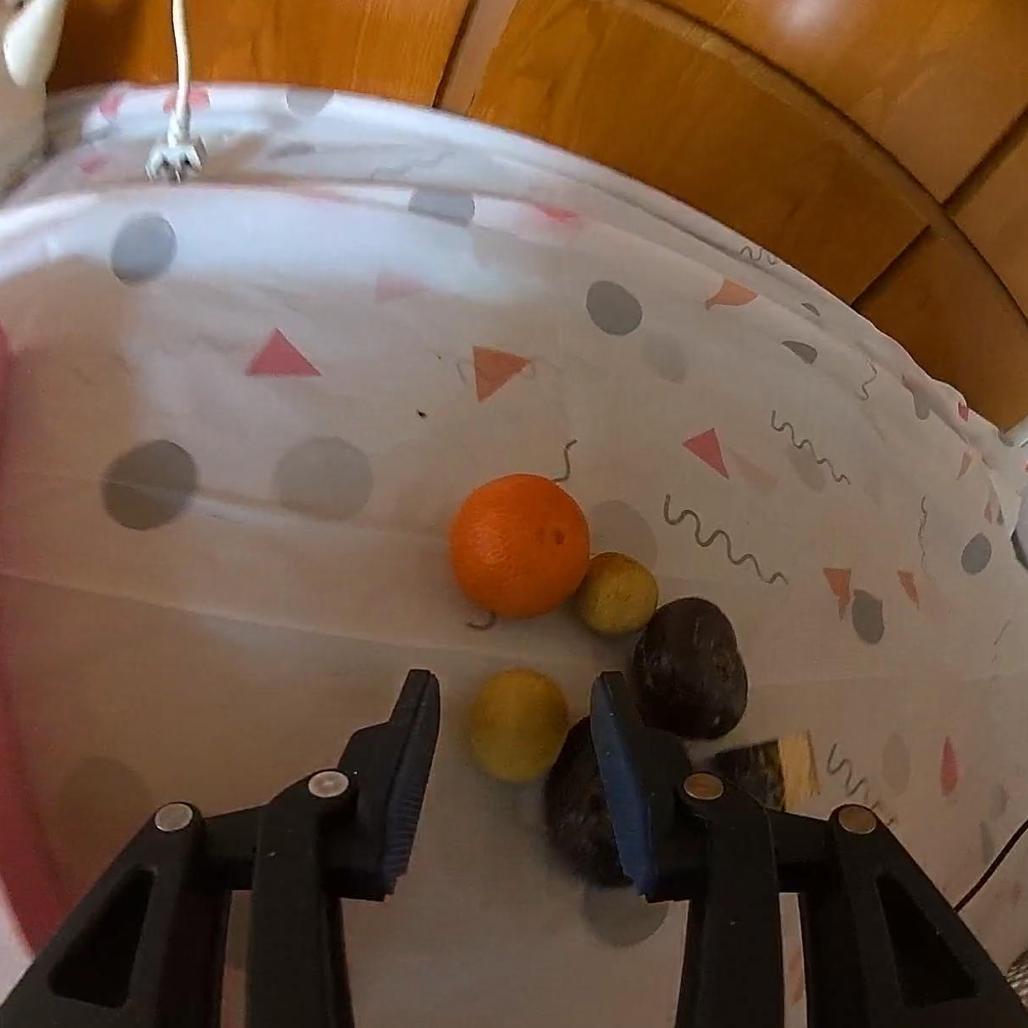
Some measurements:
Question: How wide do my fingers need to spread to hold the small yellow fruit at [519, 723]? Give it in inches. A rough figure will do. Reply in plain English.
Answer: The small yellow fruit at [519, 723] measures 1 in across.

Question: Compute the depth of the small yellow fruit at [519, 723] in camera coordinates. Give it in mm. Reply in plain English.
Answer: Along the camera's viewing axis, the small yellow fruit at [519, 723] is 121 mm out.

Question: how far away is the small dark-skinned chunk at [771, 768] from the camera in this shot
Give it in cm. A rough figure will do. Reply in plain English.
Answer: Along the camera's viewing axis, the small dark-skinned chunk at [771, 768] is 13 cm out.

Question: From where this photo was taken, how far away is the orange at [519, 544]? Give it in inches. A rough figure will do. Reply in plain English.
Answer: The orange at [519, 544] sits 5 in from the camera.

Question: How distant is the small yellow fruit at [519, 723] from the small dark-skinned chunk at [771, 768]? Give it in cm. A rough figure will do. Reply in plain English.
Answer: distance from the small dark-skinned chunk at [771, 768] to the small yellow fruit at [519, 723] is roughly 8 cm

